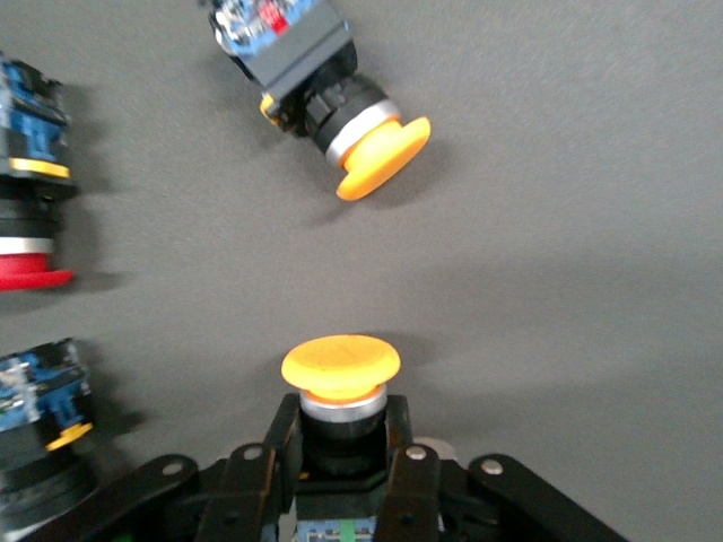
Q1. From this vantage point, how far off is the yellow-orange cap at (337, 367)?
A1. 135 mm

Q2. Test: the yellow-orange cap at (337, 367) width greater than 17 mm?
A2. yes

